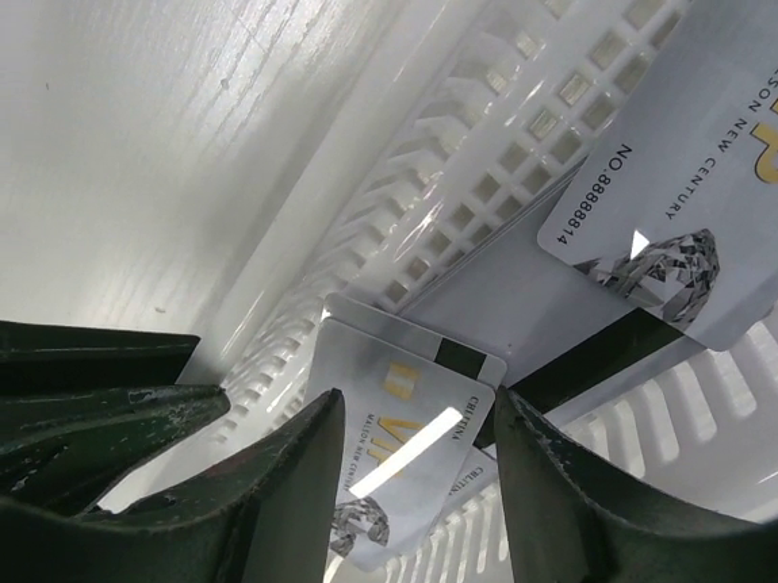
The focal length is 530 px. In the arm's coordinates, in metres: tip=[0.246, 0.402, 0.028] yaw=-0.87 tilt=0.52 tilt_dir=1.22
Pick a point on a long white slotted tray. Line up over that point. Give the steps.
Long white slotted tray: pixel (747, 432)
Spot straight below the gripper: (428, 384)
Gap right in the picture: about 0.080 m
Gap up in the picture: about 0.010 m, ignoring height (the point only appears below the landing spot because of the viewpoint)
Picture right, in the arm's axes = (cos(yaw), sin(yaw)) = (cos(-0.87), sin(-0.87)) = (0.645, -0.764)
Picture up, in the arm's axes = (-sin(yaw), cos(yaw)) = (0.764, 0.645)
Move = gap right * picture right + gap up * picture up = 0.080 * (0.645, -0.764) + 0.010 * (0.764, 0.645) = (0.059, -0.055) m
Target = tip + move = (0.246, 0.402) + (0.059, -0.055) = (0.305, 0.347) m
Distance to move = sqrt(0.059^2 + (-0.055)^2) = 0.081 m
Lined up before moving (within 0.02 m)? 0.081 >= 0.02, so no
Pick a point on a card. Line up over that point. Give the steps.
Card: pixel (723, 179)
Spot straight below the gripper: (428, 384)
Gap right in the picture: about 0.066 m
Gap up in the picture: about 0.064 m
Picture right, in the arm's axes = (cos(yaw), sin(yaw)) = (cos(-0.87), sin(-0.87)) = (0.645, -0.764)
Picture up, in the arm's axes = (-sin(yaw), cos(yaw)) = (0.764, 0.645)
Move = gap right * picture right + gap up * picture up = 0.066 * (0.645, -0.764) + 0.064 * (0.764, 0.645) = (0.091, -0.009) m
Target = tip + move = (0.246, 0.402) + (0.091, -0.009) = (0.337, 0.393) m
Distance to move = sqrt(0.091^2 + (-0.009)^2) = 0.091 m
Lined up before moving (within 0.02 m)? 0.091 >= 0.02, so no
